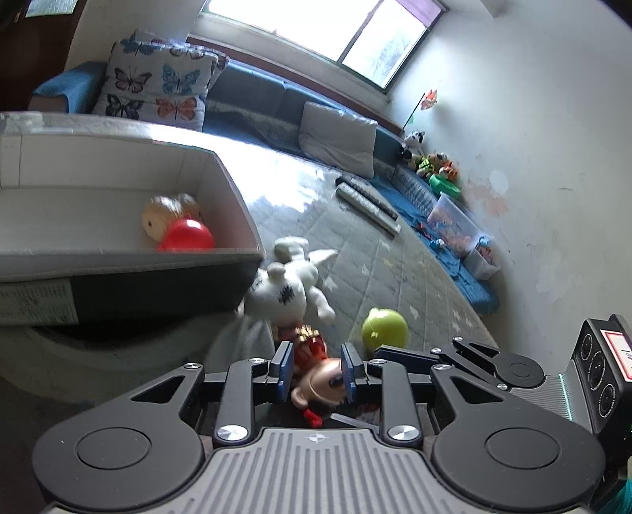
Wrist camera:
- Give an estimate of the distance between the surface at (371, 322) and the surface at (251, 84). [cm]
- 179.4 cm
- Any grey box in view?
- yes
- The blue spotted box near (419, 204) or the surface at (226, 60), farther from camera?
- not found
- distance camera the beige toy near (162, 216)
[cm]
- 23.9 cm
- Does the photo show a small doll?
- yes
